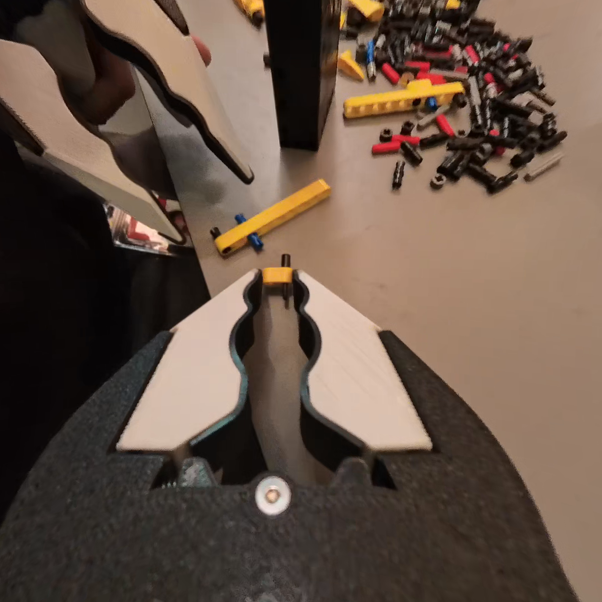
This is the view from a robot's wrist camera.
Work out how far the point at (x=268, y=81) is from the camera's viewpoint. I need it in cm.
21.2
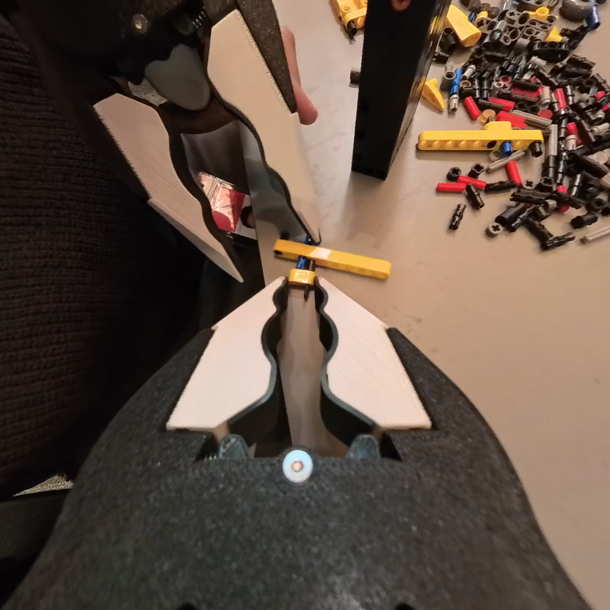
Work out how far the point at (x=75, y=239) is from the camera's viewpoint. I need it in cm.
16.0
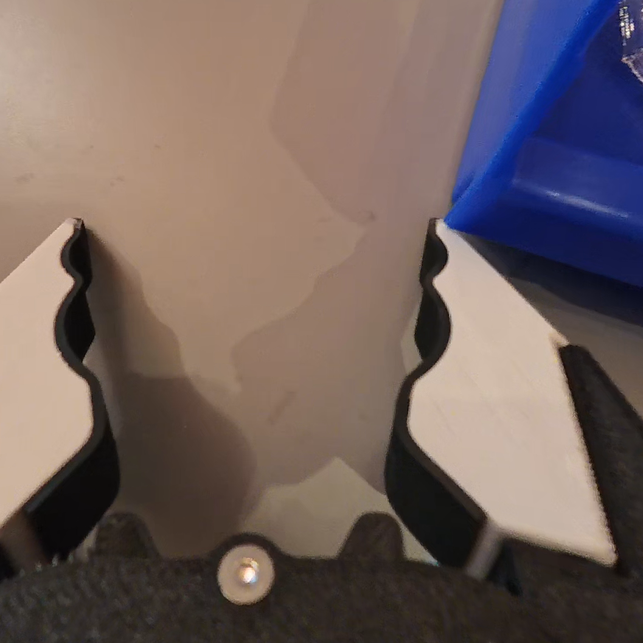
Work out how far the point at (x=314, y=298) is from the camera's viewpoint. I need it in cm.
14.6
